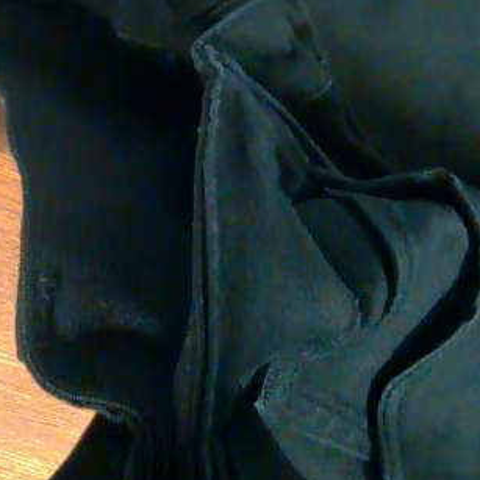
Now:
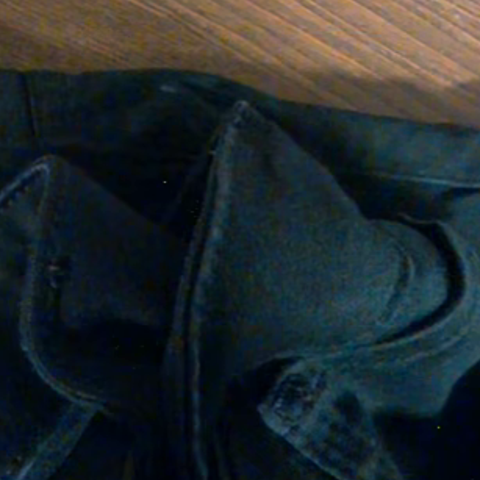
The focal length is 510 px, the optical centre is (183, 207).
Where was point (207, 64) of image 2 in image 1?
out of view
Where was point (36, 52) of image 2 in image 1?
out of view
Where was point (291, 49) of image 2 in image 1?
out of view
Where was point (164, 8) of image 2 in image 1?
out of view
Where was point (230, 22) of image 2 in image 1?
out of view
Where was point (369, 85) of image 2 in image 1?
out of view
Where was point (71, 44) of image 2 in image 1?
out of view
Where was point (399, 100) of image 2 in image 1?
out of view
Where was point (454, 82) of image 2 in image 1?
out of view
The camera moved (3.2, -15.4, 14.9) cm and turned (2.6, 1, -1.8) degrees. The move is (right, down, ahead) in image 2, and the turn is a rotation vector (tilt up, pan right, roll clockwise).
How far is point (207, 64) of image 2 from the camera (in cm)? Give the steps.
Same point in image 1: out of view, so can't triangulate
Depth by eye ~ 15.9 cm
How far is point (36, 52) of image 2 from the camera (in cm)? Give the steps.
Same point in image 1: out of view, so can't triangulate
Depth by eye ~ 15.0 cm
